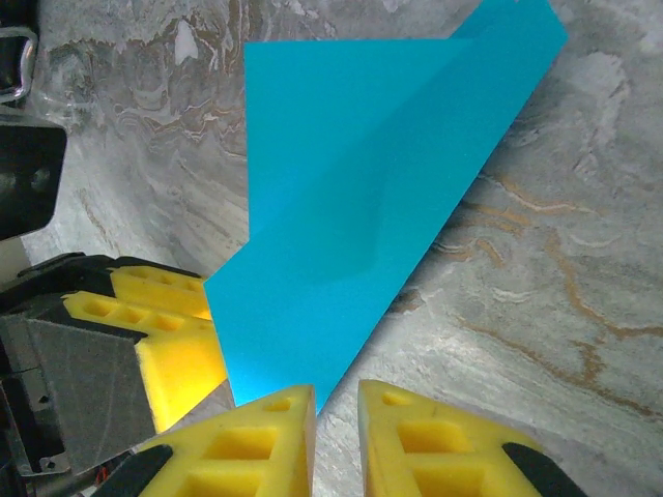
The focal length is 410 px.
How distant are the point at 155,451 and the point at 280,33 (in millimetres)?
128

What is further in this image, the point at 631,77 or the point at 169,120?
the point at 169,120

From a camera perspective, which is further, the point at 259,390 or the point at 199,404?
the point at 199,404

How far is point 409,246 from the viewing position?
102mm

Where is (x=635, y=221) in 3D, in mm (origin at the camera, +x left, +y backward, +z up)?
(-57, -76, 5)

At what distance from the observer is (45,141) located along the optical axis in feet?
0.490

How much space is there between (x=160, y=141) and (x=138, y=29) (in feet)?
0.195

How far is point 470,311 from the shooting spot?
0.337 feet

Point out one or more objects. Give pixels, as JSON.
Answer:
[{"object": "paper", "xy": [362, 197]}]

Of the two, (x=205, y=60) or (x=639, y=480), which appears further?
(x=205, y=60)

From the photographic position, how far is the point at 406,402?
0.259ft

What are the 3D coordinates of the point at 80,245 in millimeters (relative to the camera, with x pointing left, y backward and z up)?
(234, -371, 3)

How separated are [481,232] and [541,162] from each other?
0.021 metres

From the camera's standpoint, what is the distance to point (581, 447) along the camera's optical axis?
0.089 metres

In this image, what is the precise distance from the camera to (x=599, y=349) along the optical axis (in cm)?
8.3

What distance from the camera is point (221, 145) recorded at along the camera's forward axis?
0.173 metres

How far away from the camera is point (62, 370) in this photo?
0.129m

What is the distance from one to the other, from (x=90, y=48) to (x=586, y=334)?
0.320 meters
